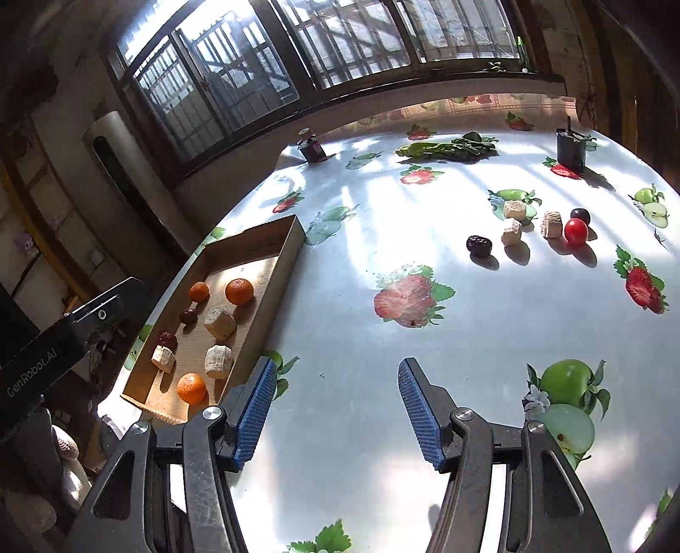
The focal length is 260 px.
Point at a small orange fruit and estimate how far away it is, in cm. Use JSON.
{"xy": [239, 290], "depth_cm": 29.2}
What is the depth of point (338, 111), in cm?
106.8
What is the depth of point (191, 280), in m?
0.39
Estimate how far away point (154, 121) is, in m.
1.35
